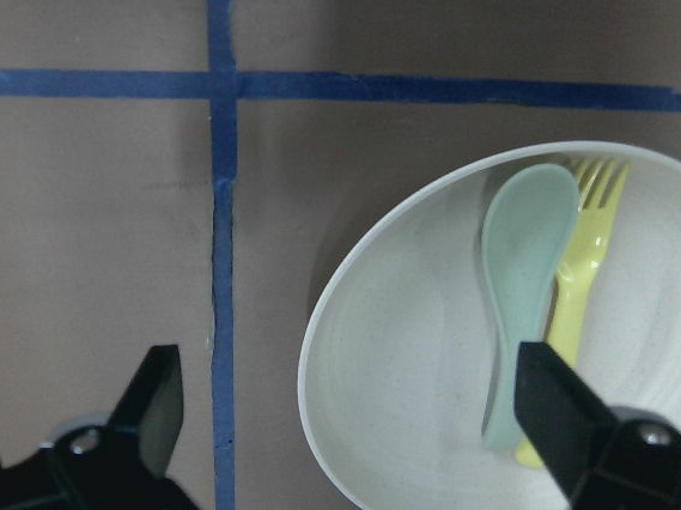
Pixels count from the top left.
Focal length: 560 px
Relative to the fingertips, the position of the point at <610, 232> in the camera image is higher.
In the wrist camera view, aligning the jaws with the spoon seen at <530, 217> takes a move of 7 cm to the right and 3 cm up.
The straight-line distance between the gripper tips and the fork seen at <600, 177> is 13 cm.
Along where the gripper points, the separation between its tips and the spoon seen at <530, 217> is 6 cm.
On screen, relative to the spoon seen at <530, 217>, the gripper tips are lower.
